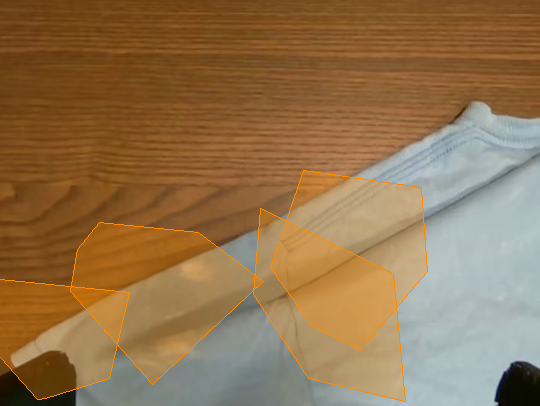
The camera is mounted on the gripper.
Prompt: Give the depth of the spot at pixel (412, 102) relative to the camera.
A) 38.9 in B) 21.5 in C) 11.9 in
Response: C

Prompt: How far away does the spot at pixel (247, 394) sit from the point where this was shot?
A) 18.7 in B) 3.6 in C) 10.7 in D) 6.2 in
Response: C

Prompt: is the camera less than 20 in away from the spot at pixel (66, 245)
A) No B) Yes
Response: B

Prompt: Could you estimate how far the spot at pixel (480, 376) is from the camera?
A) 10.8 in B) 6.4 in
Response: A

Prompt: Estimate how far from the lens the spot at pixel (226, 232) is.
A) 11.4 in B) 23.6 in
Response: A

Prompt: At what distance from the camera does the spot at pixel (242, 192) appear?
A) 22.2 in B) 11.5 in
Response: B

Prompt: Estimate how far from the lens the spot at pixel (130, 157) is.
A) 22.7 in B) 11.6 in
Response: B

